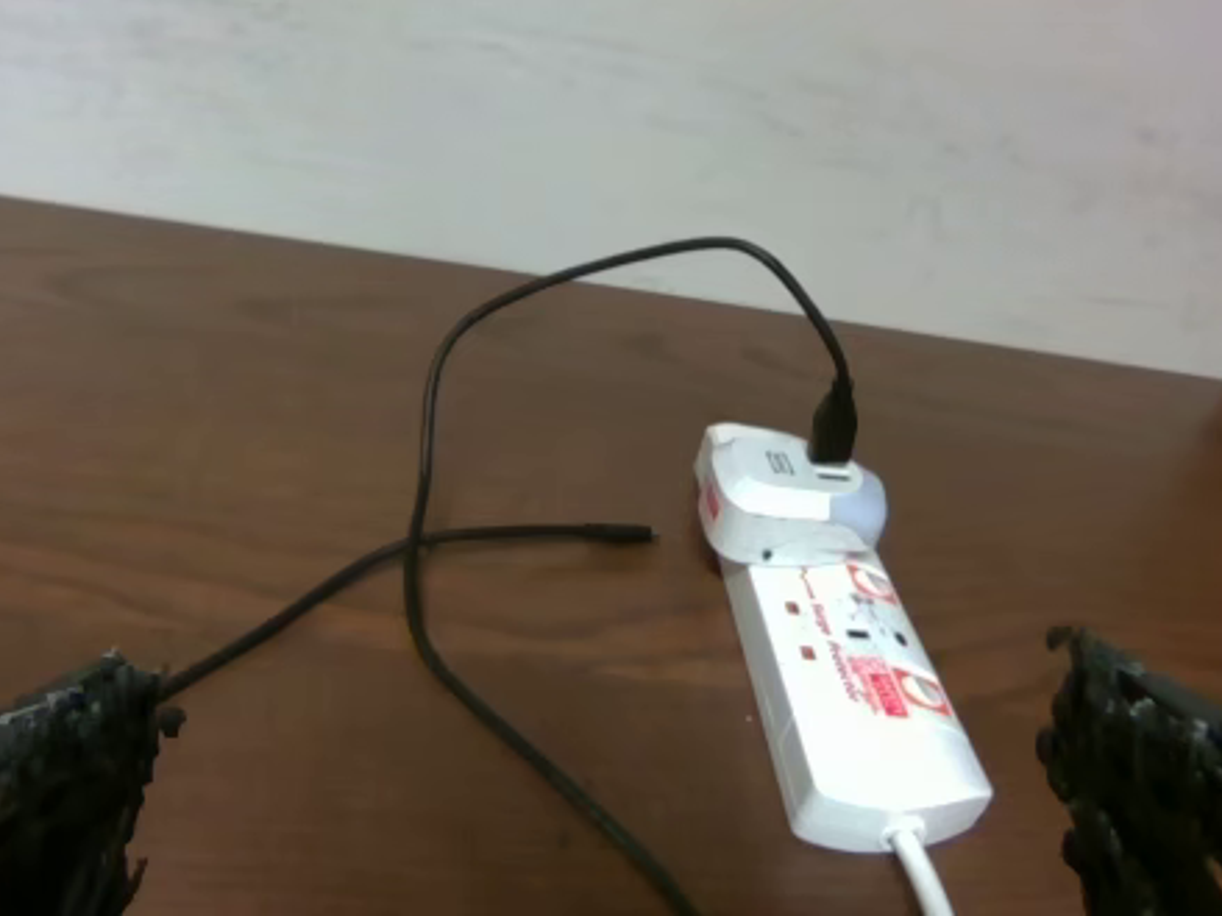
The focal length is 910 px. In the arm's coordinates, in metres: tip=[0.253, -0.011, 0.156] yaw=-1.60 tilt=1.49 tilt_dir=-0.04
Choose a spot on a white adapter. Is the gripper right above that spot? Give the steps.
White adapter: at (872, 753)
Going straight down, the gripper lands: below the picture
Error right in the picture ≈ 0.110 m
Error up in the picture ≈ 0.126 m
Picture right, in the arm's axes = (cos(yaw), sin(yaw)) = (cos(-1.60), sin(-1.60)) = (-0.029, -1.000)
Picture up, in the arm's axes = (-sin(yaw), cos(yaw)) = (1.000, -0.029)
Move = error right * picture right + error up * picture up = 0.110 * (-0.029, -1.000) + 0.126 * (1.000, -0.029) = (0.123, -0.114) m
Target = tip + move = (0.253, -0.011) + (0.123, -0.114) = (0.376, -0.125) m
Distance to move = sqrt(0.123^2 + (-0.114)^2) = 0.168 m
Lined up (within 0.02 m)? 0.168 >= 0.02, so no
